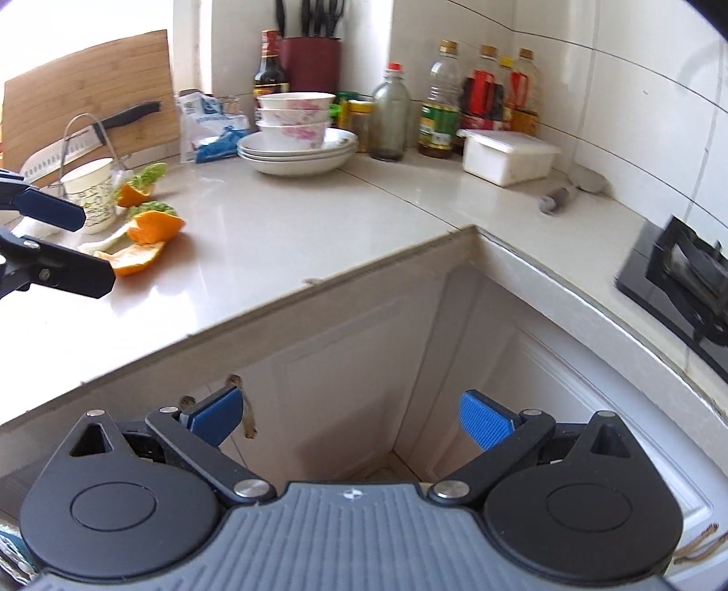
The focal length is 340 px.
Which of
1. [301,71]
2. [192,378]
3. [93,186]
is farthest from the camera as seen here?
[301,71]

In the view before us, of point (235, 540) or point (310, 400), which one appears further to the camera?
point (310, 400)

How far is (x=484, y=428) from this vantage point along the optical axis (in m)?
0.10

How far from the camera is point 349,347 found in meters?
0.46

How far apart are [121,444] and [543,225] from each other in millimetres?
479

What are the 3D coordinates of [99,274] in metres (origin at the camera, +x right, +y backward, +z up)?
(-0.119, -0.126, 0.018)

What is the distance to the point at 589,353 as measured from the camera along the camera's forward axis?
341 millimetres

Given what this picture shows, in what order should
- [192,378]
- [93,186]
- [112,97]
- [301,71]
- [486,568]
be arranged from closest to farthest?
[486,568]
[192,378]
[93,186]
[112,97]
[301,71]

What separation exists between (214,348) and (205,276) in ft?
0.23

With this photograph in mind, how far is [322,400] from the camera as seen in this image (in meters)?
0.50

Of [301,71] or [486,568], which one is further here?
[301,71]

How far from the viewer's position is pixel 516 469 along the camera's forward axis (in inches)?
2.39

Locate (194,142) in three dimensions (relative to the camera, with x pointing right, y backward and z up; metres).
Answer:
(-0.290, -0.513, 0.311)

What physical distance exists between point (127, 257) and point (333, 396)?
0.36 metres

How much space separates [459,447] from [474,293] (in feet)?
1.17

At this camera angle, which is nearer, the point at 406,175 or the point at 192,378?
the point at 192,378

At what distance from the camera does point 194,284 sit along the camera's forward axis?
258mm

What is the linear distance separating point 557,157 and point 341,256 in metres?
0.72

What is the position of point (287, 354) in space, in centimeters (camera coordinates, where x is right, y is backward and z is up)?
(-7.7, -39.0, -4.9)

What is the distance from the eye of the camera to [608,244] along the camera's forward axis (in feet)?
1.26

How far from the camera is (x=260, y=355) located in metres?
0.27

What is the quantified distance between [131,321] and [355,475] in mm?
787

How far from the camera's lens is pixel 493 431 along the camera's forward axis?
97 mm
